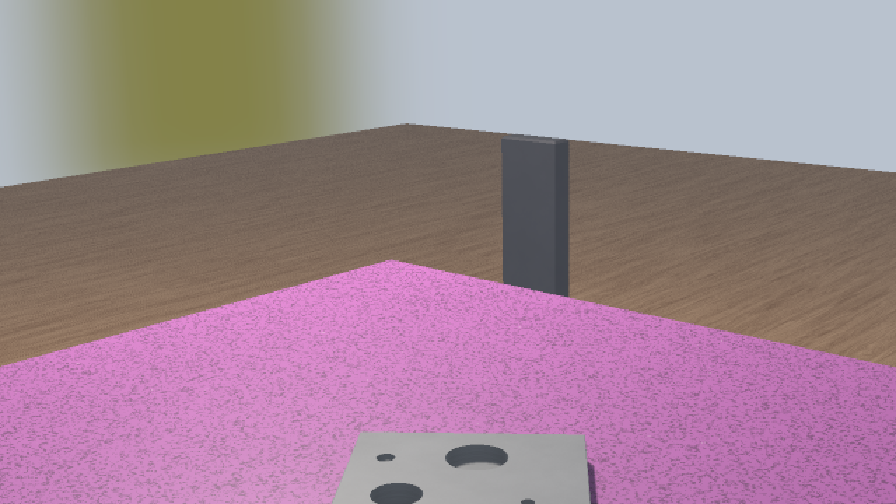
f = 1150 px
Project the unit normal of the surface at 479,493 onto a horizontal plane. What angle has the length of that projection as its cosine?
90 degrees
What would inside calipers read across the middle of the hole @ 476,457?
36 millimeters
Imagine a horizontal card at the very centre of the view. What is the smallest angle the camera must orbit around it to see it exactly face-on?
76 degrees
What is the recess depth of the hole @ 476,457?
9 millimeters
